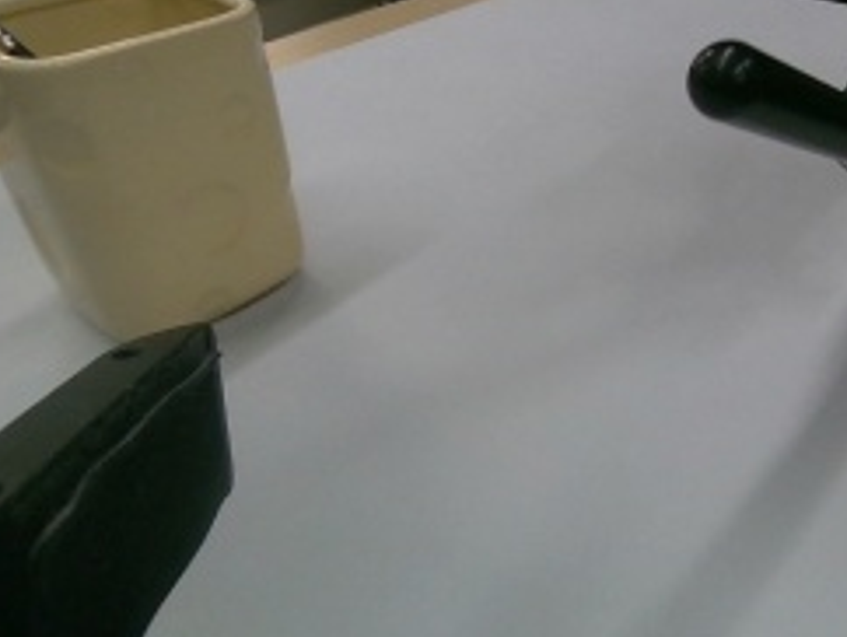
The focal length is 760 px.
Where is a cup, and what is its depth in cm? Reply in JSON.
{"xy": [138, 145], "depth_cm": 23.0}
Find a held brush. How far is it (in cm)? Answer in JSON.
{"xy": [785, 99], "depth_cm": 16.2}
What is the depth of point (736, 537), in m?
0.214
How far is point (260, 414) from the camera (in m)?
0.252
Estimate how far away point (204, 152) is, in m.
0.247
